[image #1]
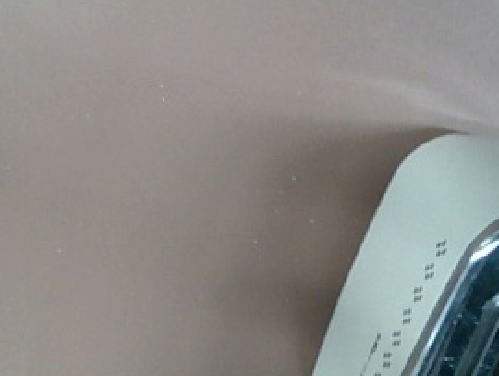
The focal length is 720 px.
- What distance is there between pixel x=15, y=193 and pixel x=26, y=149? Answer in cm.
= 3.4
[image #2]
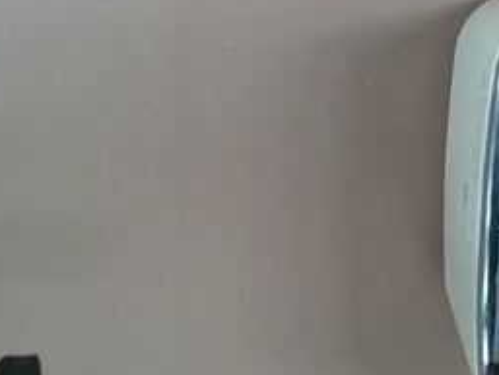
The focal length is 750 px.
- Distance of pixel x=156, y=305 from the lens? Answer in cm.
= 60.1
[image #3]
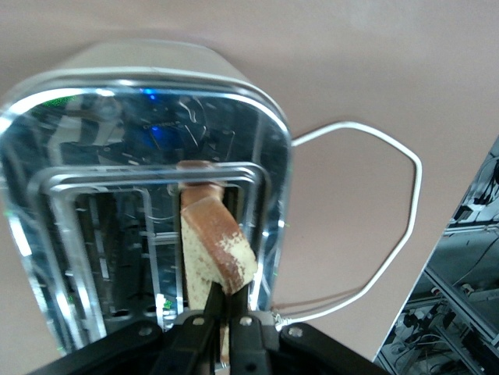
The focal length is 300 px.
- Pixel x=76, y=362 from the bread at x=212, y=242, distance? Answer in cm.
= 6.3
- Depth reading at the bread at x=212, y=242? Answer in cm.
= 13.3
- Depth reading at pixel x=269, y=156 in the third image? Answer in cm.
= 16.6
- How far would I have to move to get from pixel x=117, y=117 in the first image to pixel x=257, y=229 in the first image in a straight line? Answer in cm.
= 12.5
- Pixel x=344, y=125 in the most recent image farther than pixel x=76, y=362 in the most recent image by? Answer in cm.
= 28.1
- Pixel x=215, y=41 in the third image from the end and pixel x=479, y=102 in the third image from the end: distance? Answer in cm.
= 18.0
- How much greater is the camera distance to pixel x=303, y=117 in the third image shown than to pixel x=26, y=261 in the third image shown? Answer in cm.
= 19.4
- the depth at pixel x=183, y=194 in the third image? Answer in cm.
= 16.1
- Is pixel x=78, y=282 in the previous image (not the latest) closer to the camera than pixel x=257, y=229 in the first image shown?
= no
